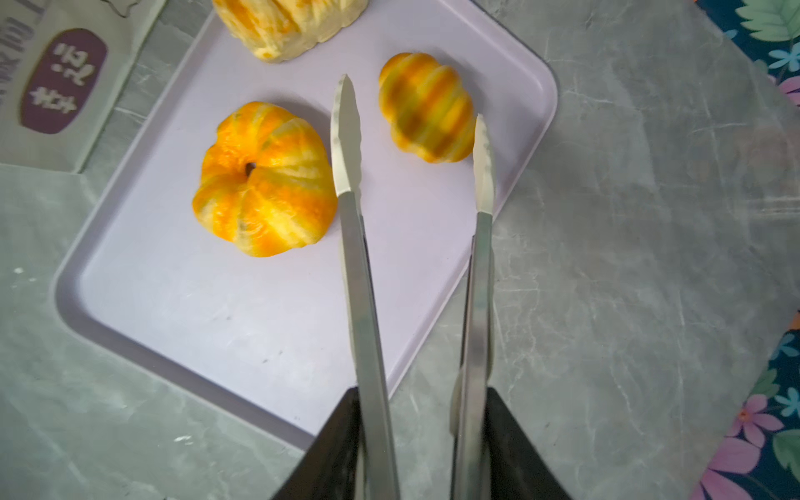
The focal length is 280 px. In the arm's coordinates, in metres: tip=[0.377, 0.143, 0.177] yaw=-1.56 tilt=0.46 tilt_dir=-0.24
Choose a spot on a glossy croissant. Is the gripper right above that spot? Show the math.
Glossy croissant: at (265, 198)
Where the gripper would land: (393, 296)
Gap right in the image ≈ -0.090 m
Gap up in the image ≈ 0.076 m
Image right, in the arm's axes = (cos(yaw), sin(yaw)) = (cos(-1.56), sin(-1.56)) = (0.011, -1.000)
Image up, in the arm's axes = (-sin(yaw), cos(yaw)) = (1.000, 0.011)
Move = gap right × image right + gap up × image up = -0.090 × (0.011, -1.000) + 0.076 × (1.000, 0.011) = (0.075, 0.091) m
Target = tip + move = (0.377, 0.143) + (0.075, 0.091) = (0.452, 0.234) m
Length of the move = √(0.075² + 0.091²) = 0.118 m
Lined up (within 0.02 m)? 0.118 ≥ 0.02, so no
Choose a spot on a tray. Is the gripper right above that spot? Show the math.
Tray: at (231, 323)
Where the gripper would land: (393, 296)
Gap right in the image ≈ -0.138 m
Gap up in the image ≈ -0.018 m
Image right, in the arm's axes = (cos(yaw), sin(yaw)) = (cos(-1.56), sin(-1.56)) = (0.011, -1.000)
Image up, in the arm's axes = (-sin(yaw), cos(yaw)) = (1.000, 0.011)
Move = gap right × image right + gap up × image up = -0.138 × (0.011, -1.000) + (-0.018) × (1.000, 0.011) = (-0.020, 0.138) m
Target = tip + move = (0.377, 0.143) + (-0.020, 0.138) = (0.357, 0.281) m
Length of the move = √((-0.020)² + 0.138²) = 0.139 m
Lined up (within 0.02 m)? 0.139 ≥ 0.02, so no
